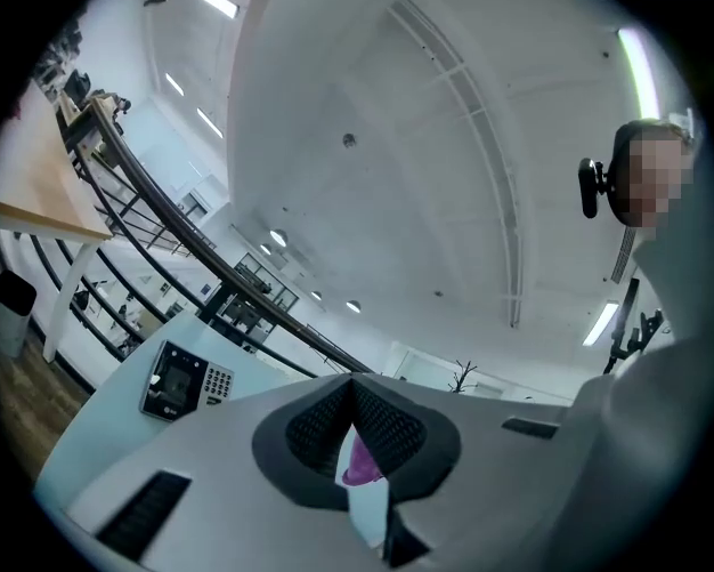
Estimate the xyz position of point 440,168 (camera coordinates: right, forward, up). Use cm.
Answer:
(108.6, 185.8, 151.3)

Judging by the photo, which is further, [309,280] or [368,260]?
[309,280]

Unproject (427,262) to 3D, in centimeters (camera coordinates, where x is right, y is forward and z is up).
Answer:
(137.0, 323.6, 46.7)

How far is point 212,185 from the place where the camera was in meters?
3.376

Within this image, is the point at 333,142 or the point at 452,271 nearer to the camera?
the point at 333,142

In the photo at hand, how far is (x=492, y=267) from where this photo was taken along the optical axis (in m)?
2.498

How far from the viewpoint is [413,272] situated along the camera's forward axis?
3638 millimetres

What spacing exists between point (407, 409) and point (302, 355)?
22.942 feet

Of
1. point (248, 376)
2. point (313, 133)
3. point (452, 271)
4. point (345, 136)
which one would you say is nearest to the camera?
point (248, 376)

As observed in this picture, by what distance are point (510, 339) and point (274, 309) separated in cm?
475.1

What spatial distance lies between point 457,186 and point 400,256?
176.8 cm

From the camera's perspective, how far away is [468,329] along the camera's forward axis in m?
3.838

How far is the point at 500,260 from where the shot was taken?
2320 mm

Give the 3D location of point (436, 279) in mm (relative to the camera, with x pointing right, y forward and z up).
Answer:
(1655, 3440, 142)

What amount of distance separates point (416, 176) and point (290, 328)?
8.066 ft

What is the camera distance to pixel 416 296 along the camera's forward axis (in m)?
4.159

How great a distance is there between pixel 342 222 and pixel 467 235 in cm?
238.5

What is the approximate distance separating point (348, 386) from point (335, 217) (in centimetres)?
376.5

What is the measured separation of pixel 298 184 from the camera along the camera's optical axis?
10.406 feet

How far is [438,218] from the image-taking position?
245.4 cm

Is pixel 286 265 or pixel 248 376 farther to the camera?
pixel 286 265

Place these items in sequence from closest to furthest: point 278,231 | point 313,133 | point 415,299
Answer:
point 313,133 → point 278,231 → point 415,299

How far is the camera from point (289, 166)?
9.423 ft
